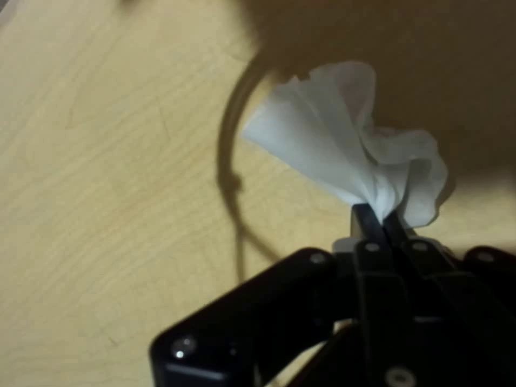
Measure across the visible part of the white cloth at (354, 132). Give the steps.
Real size ~ 7.9 cm
Edge pixels: (280, 84), (443, 189)
Apparent size = sqrt((443 - 280)**2 + (189 - 84)**2) = 194 px
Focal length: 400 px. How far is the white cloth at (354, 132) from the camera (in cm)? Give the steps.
Distance = focal length * real size / apparent size = 400 * 7.9 / 194 = 16.3 cm
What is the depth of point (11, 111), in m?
0.317
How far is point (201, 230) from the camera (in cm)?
22.6
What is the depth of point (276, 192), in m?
0.200
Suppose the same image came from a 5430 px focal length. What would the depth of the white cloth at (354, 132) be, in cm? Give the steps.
Distance = focal length * real size / apparent size = 5430 * 7.9 / 194 = 221.1 cm
